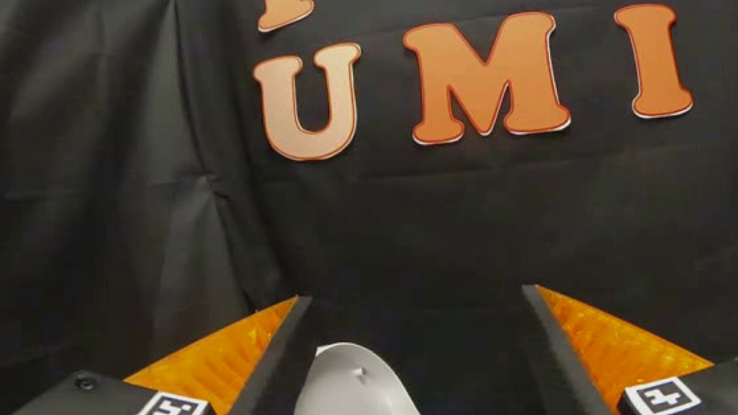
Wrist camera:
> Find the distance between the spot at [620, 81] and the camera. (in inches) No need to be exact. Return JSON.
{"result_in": 35}
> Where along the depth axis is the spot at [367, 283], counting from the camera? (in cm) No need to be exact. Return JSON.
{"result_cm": 115}
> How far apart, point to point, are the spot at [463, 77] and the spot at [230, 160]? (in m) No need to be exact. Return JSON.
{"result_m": 0.70}
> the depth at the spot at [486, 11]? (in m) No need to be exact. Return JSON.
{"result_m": 0.95}
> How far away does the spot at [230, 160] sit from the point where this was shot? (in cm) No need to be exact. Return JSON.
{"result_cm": 121}
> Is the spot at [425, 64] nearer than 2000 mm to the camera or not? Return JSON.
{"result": true}
